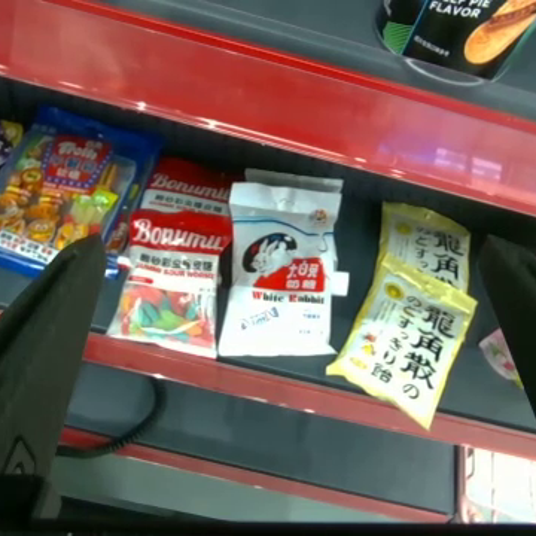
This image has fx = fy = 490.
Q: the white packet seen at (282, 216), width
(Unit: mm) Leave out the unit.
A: 119
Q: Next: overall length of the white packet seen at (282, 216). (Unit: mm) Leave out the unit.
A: 214
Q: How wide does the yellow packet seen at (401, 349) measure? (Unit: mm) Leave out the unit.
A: 127
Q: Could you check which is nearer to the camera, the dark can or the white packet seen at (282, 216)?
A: dark can
